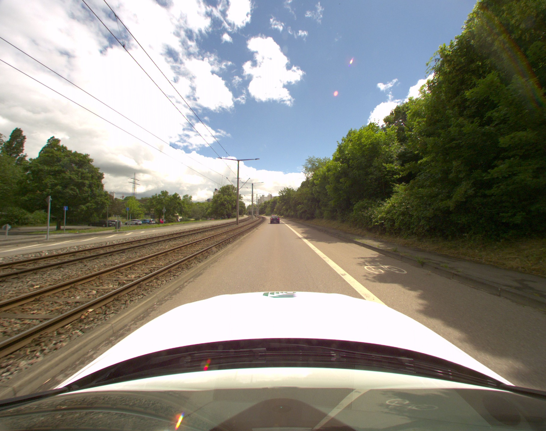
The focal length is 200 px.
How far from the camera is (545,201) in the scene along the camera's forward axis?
5303 mm

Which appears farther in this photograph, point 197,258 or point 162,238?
point 162,238

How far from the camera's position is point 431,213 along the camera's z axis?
23.6ft

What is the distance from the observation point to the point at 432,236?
8.54m

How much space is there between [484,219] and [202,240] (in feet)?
42.9

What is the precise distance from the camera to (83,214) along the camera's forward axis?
90.4 ft

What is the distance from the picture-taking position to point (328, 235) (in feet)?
50.8

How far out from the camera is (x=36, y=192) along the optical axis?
26324 mm

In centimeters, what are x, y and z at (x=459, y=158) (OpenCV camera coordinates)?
(619, -188, 694)

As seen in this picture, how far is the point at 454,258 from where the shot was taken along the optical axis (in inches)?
241

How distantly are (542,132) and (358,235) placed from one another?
348 inches

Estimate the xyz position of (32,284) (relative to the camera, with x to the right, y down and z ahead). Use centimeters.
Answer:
(-555, 157, 465)

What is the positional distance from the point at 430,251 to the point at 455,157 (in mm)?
3576

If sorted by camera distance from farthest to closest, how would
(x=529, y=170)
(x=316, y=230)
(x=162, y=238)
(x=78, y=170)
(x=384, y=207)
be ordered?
(x=78, y=170), (x=316, y=230), (x=162, y=238), (x=384, y=207), (x=529, y=170)

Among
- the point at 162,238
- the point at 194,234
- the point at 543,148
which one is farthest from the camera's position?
the point at 194,234

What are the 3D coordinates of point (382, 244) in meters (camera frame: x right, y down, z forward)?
(4.86, 1.35, 9.39)

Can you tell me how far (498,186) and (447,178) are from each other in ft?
7.59

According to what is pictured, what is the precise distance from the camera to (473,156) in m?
6.54

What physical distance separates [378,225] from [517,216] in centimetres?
720

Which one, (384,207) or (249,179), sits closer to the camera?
(384,207)

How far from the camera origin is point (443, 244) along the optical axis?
7492 millimetres

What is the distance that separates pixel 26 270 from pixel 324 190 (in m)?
25.5
